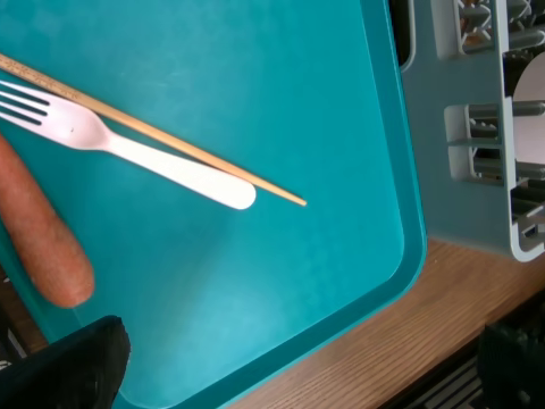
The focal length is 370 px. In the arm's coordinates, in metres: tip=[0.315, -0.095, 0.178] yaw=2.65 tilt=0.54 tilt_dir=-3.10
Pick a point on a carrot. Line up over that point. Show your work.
Carrot: pixel (55, 260)
Going straight down, the gripper lands at: (180, 207)
Gap right in the image: about -0.073 m
Gap up in the image: about -0.020 m
Image right, in the arm's axes = (cos(yaw), sin(yaw)) = (cos(2.65), sin(2.65)) = (-0.882, 0.472)
Image up, in the arm's axes = (-sin(yaw), cos(yaw)) = (-0.472, -0.882)
Move = gap right * image right + gap up * image up = -0.073 * (-0.882, 0.472) + (-0.020) * (-0.472, -0.882) = (0.074, -0.017) m
New position = tip + move = (0.315, -0.095) + (0.074, -0.017) = (0.389, -0.112) m
Length of the move = sqrt(0.074^2 + (-0.017)^2) = 0.076 m
Lined up before moving (within 0.02 m)? 0.076 >= 0.02, so no
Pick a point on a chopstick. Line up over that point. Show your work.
Chopstick: pixel (57, 86)
Going straight down, the gripper lands at: (180, 207)
Gap right in the image: about -0.066 m
Gap up in the image: about 0.076 m
Image right, in the arm's axes = (cos(yaw), sin(yaw)) = (cos(2.65), sin(2.65)) = (-0.882, 0.472)
Image up, in the arm's axes = (-sin(yaw), cos(yaw)) = (-0.472, -0.882)
Move = gap right * image right + gap up * image up = -0.066 * (-0.882, 0.472) + 0.076 * (-0.472, -0.882) = (0.022, -0.098) m
New position = tip + move = (0.315, -0.095) + (0.022, -0.098) = (0.337, -0.193) m
Length of the move = sqrt(0.022^2 + (-0.098)^2) = 0.100 m
Lined up before moving (within 0.02 m)? 0.100 >= 0.02, so no
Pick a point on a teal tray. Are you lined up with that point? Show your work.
Teal tray: pixel (261, 77)
Going straight down, the gripper lands at: (180, 207)
Gap right in the image: about 0.060 m
Gap up in the image: about 0.091 m
Image right, in the arm's axes = (cos(yaw), sin(yaw)) = (cos(2.65), sin(2.65)) = (-0.882, 0.472)
Image up, in the arm's axes = (-sin(yaw), cos(yaw)) = (-0.472, -0.882)
Move = gap right * image right + gap up * image up = 0.060 * (-0.882, 0.472) + 0.091 * (-0.472, -0.882) = (-0.096, -0.052) m
New position = tip + move = (0.315, -0.095) + (-0.096, -0.052) = (0.219, -0.147) m
Length of the move = sqrt((-0.096)^2 + (-0.052)^2) = 0.109 m
Lined up (within 0.02 m)? 0.109 >= 0.02, so no
